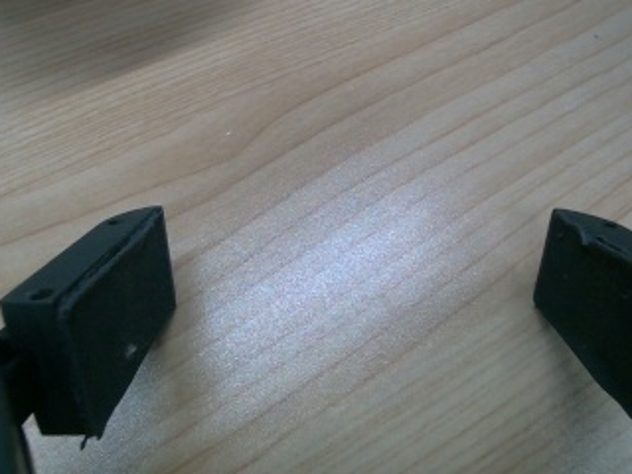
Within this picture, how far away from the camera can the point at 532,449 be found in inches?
3.44

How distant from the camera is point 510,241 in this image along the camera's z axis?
10.6 cm

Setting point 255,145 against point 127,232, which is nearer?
point 127,232

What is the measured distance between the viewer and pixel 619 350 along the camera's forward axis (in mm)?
69

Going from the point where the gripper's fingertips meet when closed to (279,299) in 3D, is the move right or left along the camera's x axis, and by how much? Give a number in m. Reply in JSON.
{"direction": "left", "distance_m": 0.021}

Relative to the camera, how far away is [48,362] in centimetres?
6.2

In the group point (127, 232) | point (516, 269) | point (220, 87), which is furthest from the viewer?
point (220, 87)

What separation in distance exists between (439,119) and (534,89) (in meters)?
0.032

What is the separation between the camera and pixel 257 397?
0.303 feet

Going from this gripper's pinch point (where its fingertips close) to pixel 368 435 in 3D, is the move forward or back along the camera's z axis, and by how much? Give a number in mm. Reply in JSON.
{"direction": "back", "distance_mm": 22}

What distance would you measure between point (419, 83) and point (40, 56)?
116 mm

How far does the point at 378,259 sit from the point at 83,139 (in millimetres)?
87

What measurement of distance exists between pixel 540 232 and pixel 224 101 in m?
0.094

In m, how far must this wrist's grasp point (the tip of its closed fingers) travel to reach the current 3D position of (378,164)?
0.022

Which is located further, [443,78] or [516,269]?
[443,78]

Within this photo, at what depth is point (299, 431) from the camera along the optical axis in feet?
0.294

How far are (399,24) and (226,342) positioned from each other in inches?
4.41

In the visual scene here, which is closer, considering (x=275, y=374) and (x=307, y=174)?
(x=275, y=374)

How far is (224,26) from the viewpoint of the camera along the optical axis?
0.138 meters

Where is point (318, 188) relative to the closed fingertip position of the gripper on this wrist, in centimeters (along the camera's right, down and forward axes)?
(-1.2, -1.5, 0.2)

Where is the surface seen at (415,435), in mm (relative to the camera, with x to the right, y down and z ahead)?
(21, 42, 89)

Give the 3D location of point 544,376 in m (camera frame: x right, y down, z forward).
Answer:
(0.051, 0.031, 0.093)

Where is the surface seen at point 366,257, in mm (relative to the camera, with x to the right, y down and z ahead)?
(12, 5, 105)

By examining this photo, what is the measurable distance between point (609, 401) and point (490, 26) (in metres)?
0.115

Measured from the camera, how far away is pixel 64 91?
0.417 feet

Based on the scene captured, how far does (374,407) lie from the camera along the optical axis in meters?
0.091

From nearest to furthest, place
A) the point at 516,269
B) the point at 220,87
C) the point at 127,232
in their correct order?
the point at 127,232
the point at 516,269
the point at 220,87
